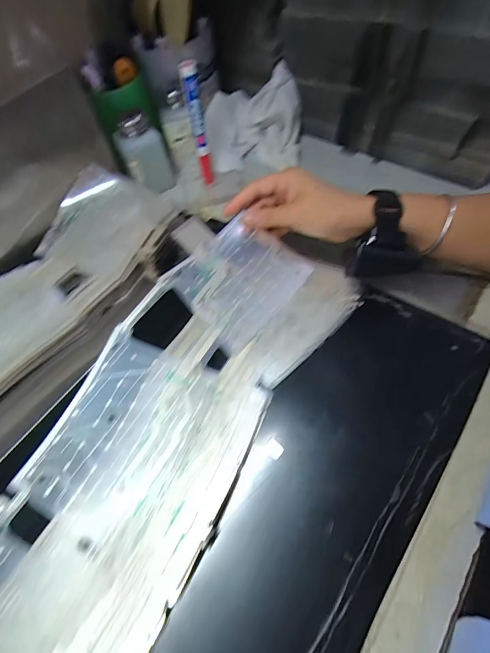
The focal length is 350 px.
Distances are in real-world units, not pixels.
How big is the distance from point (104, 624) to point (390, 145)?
0.575 m

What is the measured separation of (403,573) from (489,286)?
277mm

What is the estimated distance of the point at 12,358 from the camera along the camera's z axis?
0.349 meters

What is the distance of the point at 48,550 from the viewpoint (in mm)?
249

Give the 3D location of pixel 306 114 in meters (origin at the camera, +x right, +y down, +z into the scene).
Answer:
(0.090, -0.311, 0.511)

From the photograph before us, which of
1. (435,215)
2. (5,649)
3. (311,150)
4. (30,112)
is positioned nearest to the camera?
(5,649)

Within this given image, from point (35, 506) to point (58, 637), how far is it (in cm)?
8.4

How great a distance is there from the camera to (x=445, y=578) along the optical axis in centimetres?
23.8

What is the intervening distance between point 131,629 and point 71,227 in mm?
403

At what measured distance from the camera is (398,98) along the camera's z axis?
395mm

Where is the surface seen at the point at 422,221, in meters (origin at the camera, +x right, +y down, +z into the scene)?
(0.173, -0.102, 0.340)

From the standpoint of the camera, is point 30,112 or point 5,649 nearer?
point 5,649

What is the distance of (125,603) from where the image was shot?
241mm

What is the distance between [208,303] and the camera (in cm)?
34.2

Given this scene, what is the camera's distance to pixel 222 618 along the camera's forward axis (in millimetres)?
240

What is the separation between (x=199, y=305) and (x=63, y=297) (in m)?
0.161

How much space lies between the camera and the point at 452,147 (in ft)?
1.345

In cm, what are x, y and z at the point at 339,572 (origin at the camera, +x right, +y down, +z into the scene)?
(6.7, 17.5, 24.7)

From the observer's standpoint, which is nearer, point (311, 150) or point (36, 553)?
point (36, 553)

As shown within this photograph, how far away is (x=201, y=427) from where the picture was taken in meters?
0.301

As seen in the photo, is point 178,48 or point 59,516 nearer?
point 59,516

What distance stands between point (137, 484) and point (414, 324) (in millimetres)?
292

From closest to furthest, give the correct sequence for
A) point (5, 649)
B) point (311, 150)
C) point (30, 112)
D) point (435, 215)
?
point (5, 649), point (435, 215), point (30, 112), point (311, 150)
